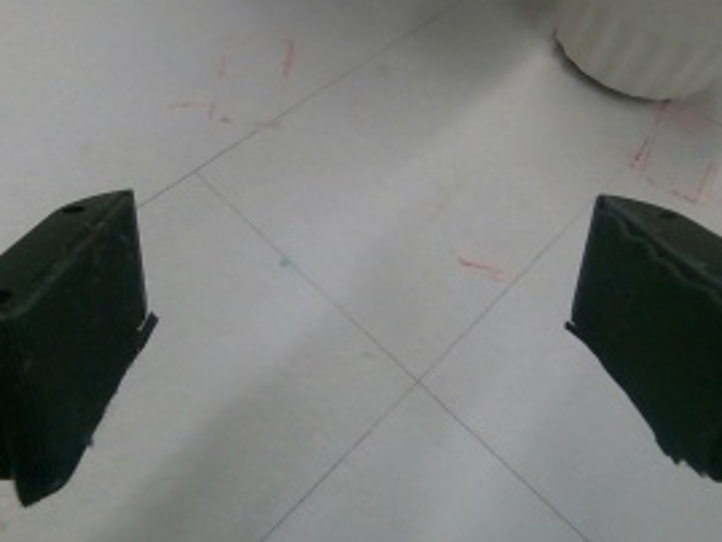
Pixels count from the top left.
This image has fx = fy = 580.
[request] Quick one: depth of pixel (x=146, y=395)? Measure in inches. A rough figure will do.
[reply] Around 6 inches
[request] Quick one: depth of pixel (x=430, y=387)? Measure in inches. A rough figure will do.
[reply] Around 6 inches
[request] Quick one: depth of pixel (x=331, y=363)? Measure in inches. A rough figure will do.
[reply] Around 6 inches
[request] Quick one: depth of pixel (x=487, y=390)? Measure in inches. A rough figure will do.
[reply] Around 6 inches
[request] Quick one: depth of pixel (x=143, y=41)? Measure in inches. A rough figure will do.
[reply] Around 8 inches
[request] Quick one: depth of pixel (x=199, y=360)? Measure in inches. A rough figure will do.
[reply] Around 6 inches
